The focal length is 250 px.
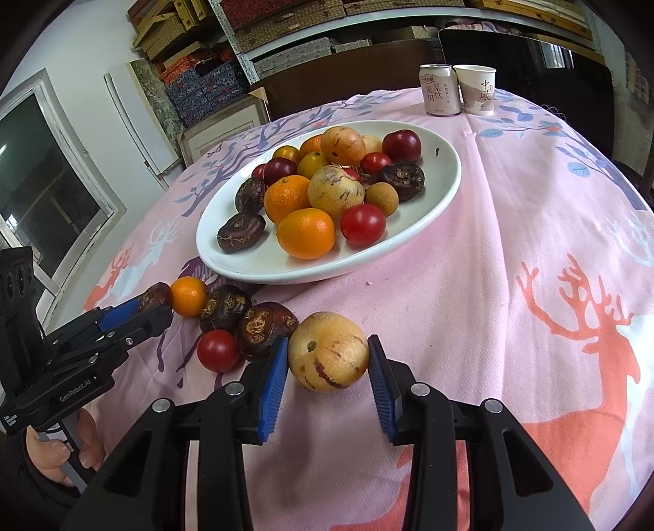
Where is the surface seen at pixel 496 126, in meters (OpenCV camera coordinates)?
(0.235, -0.213, 0.246)

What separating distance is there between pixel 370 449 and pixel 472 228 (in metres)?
0.157

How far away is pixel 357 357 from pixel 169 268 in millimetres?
270

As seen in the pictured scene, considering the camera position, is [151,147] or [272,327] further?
[151,147]

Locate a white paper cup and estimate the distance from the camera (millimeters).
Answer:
[476, 90], 256 millimeters

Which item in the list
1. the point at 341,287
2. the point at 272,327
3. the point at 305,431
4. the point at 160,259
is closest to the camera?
the point at 305,431

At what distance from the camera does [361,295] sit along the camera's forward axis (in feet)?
0.529

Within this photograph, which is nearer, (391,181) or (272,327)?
(272,327)

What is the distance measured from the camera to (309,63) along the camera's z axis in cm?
84.3

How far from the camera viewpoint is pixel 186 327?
19.5 cm

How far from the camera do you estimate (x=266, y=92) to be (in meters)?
0.979

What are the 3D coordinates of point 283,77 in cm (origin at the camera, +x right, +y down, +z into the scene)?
(-22.2, -97.0, 91.2)

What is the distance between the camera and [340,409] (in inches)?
4.65

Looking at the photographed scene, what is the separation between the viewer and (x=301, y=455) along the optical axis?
0.106 m

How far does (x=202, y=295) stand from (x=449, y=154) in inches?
9.53

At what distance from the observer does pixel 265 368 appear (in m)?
0.091

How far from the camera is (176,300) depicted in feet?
0.592

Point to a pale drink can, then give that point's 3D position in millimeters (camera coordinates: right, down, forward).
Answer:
(440, 90), at (174, -294, 283)

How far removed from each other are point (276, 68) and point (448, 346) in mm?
1378
